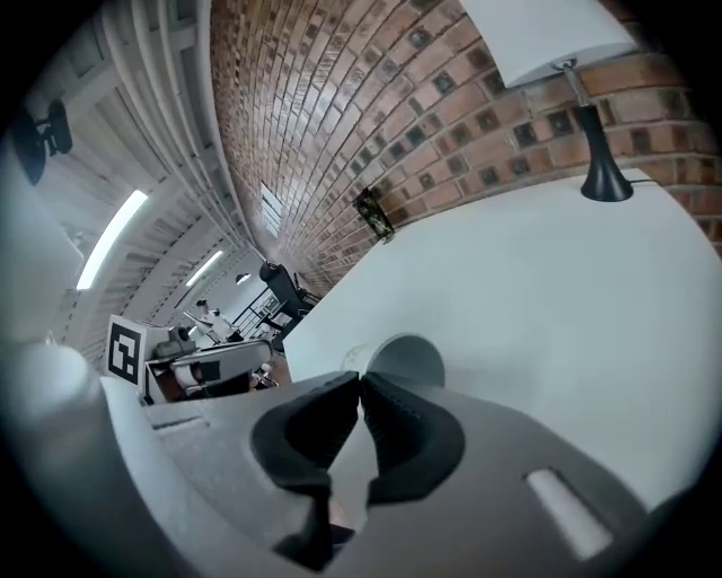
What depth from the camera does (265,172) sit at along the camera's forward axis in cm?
103.9

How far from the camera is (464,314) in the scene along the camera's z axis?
185 millimetres

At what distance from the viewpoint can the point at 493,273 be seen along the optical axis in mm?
194

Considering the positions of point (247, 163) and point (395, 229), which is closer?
point (395, 229)

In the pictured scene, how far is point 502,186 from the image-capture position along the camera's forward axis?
310 millimetres

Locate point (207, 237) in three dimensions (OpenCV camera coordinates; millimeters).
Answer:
(-3507, -1133, 2972)

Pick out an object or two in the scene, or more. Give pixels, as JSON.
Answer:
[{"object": "cup", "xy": [408, 357]}]

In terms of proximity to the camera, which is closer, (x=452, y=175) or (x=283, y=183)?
(x=452, y=175)

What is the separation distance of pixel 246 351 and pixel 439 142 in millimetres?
570

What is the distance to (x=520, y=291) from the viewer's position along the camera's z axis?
0.149 m

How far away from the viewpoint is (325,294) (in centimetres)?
281.1

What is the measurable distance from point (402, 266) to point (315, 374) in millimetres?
291

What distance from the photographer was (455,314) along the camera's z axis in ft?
0.639

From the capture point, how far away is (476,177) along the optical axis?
0.341 meters

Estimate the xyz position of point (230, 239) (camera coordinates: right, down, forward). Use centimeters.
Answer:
(-327.5, -119.2, 353.9)

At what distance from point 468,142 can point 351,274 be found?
512 millimetres

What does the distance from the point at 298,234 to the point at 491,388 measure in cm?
172.3

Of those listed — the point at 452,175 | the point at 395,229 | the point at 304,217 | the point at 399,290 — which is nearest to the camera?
the point at 399,290
